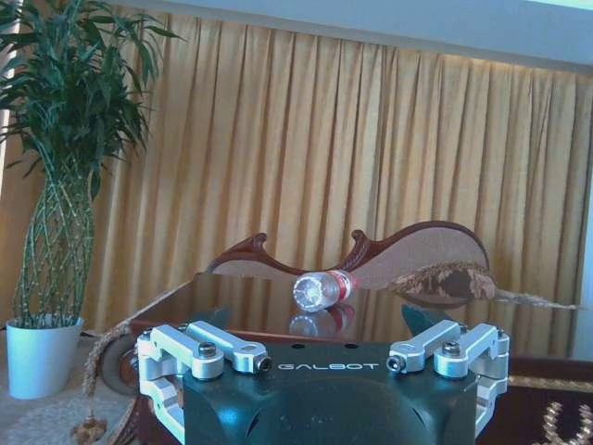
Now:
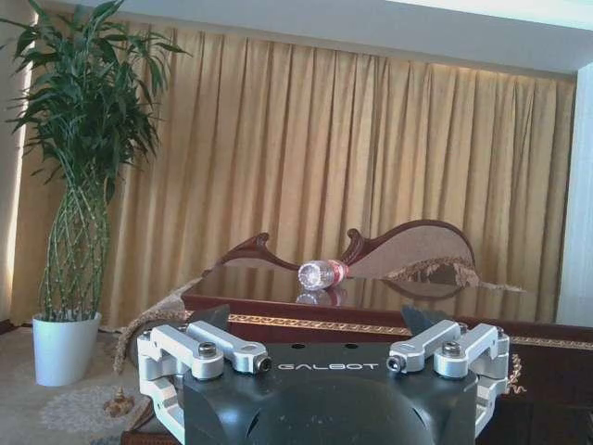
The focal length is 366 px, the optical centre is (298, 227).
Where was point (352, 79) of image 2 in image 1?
[358, 69]
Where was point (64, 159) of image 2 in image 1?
[43, 151]
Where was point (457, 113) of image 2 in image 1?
[469, 107]
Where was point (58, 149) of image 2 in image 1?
[37, 140]
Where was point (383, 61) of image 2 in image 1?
[391, 51]
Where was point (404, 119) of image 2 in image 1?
[413, 113]
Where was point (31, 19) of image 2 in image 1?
[15, 1]
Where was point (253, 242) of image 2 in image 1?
[250, 243]
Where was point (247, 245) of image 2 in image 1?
[244, 246]
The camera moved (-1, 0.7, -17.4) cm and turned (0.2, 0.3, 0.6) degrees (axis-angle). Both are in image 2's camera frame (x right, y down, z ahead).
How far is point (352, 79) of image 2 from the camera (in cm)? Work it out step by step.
In image 1: (358, 69)
Lens distortion: small
Corrected for the turn = (358, 69) rotated by (-0.2, -0.3, -0.6) degrees = (354, 70)
Disparity in y = 70 − 79 = -9 px, too small to triangulate
Estimated depth ≈ 281.7 cm
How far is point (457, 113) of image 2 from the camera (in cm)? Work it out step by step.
In image 1: (469, 107)
Lens distortion: small
Corrected for the turn = (469, 107) rotated by (-0.2, -0.3, -0.6) degrees = (465, 107)
Disparity in x = 465 − 457 = 8 px, too small to triangulate
Estimated depth ≈ 292.6 cm
